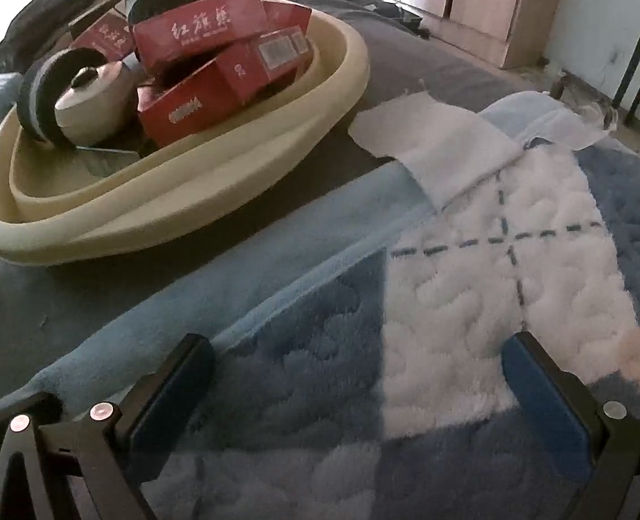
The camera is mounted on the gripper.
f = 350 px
The camera is separated from the point at 567,409 by 63 mm.
Comparing how far the point at 305,255 and the point at 477,481 are from the camera, the nearer is the point at 477,481.
Of the point at 455,99 and the point at 382,201, the one with the larger depth is the point at 455,99.
Compared with the point at 153,20, the point at 505,7 is farther from the lens by 960 mm.
The point at 153,20 lies at a distance from the point at 382,201 of about 128 mm.
The estimated distance from the point at 567,409 to the point at 305,255 is 101 mm.
